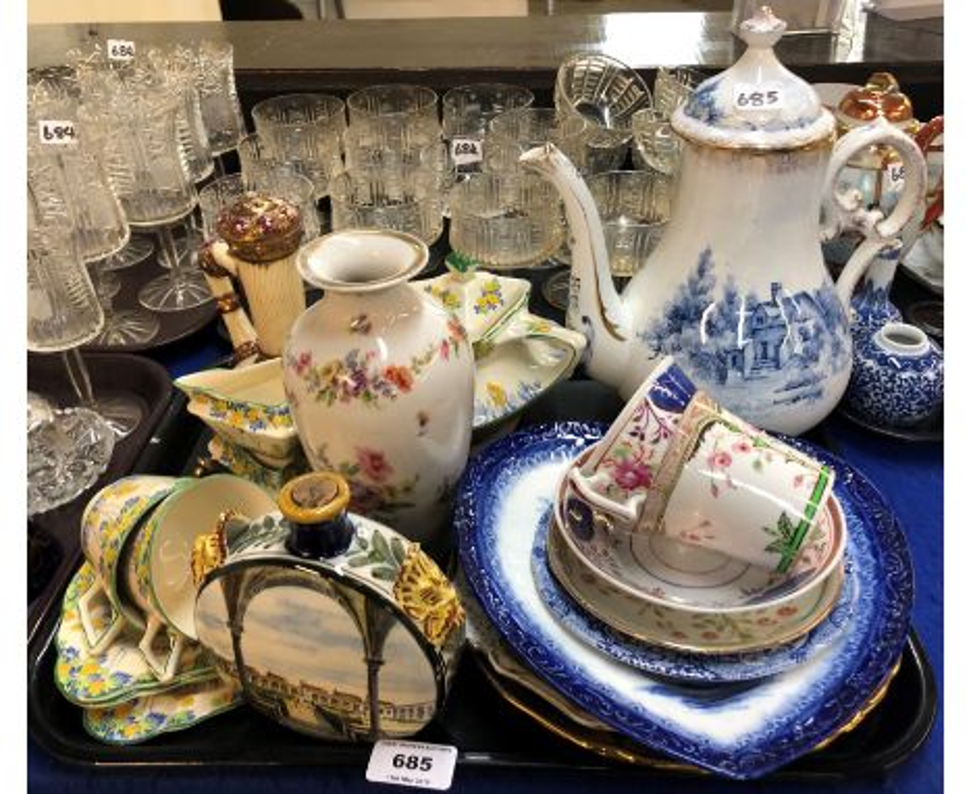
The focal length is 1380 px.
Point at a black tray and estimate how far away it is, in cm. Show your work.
Position in the image: (470, 686)
Endpoints: (28, 662), (932, 711)
Apparent size = sqrt((932 - 28)^2 + (711 - 662)^2) = 905 px
Real size ≈ 50.2 cm
Depth = focal length * real size / apparent size = 1380 * 50.2 / 905 = 76.5 cm
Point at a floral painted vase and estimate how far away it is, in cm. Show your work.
Position in the image: (379, 381)
Endpoints: (350, 231), (416, 539)
Apparent size = sqrt((416 - 350)^2 + (539 - 231)^2) = 315 px
Real size ≈ 17.7 cm
Depth = focal length * real size / apparent size = 1380 * 17.7 / 315 = 77.5 cm
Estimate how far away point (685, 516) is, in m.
0.75
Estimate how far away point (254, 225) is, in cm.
86.6
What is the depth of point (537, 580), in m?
0.77
